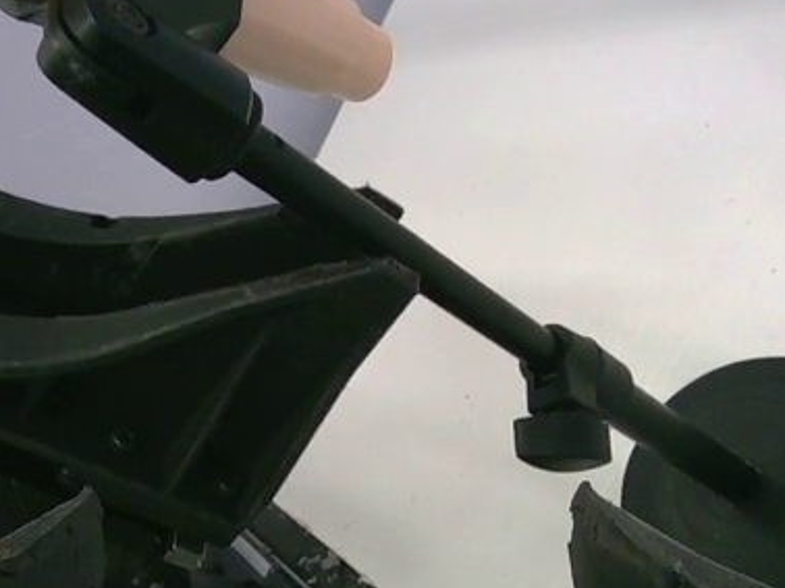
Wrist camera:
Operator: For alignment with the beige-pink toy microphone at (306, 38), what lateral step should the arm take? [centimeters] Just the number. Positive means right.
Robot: -0.9
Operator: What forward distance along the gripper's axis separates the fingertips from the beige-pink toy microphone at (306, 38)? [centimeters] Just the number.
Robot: 12.8
